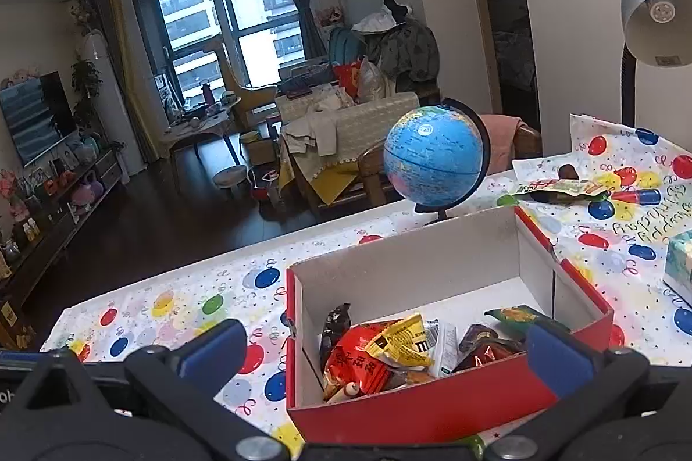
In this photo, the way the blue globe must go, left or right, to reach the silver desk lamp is right.
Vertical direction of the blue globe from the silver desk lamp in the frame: down
